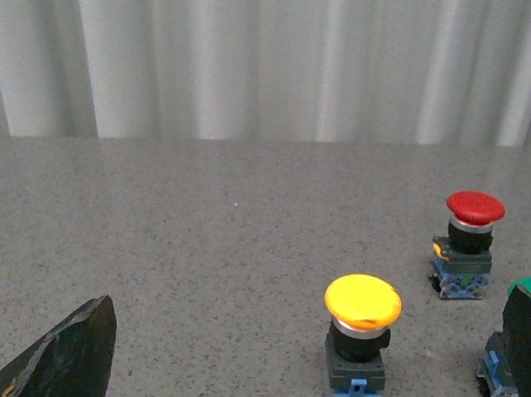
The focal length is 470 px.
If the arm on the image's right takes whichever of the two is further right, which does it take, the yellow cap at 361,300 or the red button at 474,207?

The red button

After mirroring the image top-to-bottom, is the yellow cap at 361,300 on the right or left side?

Right

